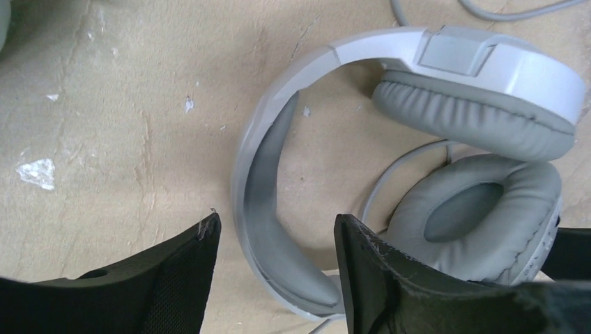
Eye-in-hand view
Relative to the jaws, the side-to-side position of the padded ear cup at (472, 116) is 83 millimetres to the right.
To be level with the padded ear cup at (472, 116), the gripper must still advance 23 millimetres.
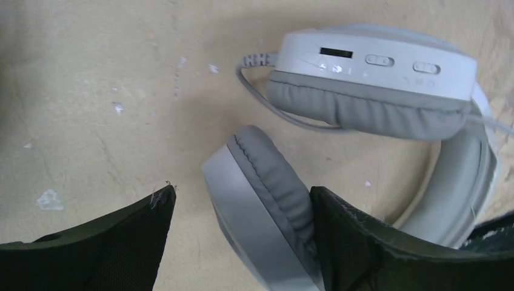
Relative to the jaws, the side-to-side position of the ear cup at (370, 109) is 59 millimetres to the right.
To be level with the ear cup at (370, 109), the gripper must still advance 14 millimetres.
